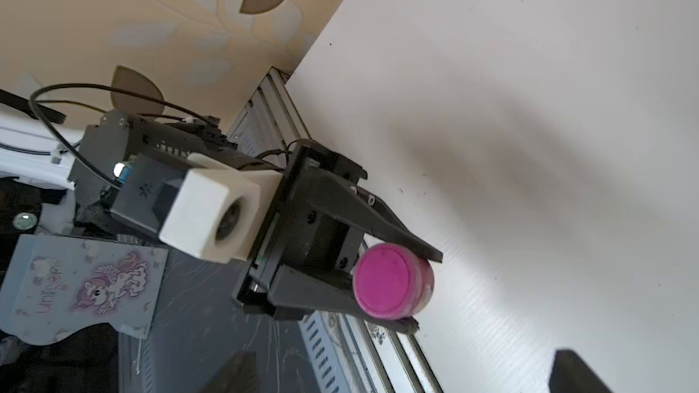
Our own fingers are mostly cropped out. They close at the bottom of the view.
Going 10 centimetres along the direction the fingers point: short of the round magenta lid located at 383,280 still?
No
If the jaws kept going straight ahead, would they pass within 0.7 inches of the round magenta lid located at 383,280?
No
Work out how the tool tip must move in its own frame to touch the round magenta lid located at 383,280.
Left: 0.8 centimetres, then down: 4.6 centimetres, then forward: 8.0 centimetres
